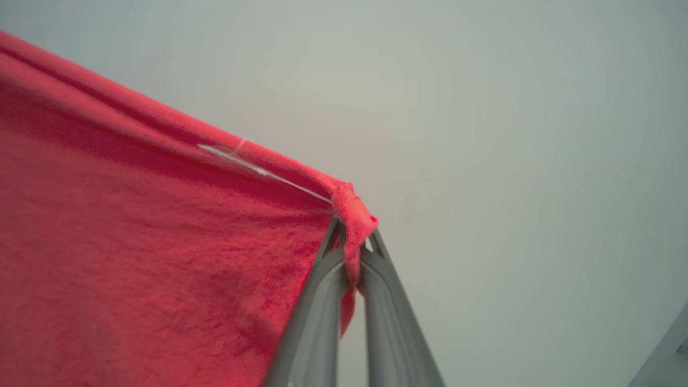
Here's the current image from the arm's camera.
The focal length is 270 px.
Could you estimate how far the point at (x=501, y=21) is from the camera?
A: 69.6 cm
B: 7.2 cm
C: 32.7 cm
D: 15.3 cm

C

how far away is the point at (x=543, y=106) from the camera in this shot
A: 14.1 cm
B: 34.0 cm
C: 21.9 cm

B

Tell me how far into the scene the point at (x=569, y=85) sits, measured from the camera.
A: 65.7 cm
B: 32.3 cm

B

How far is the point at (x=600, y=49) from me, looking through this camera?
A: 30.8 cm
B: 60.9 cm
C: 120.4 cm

A

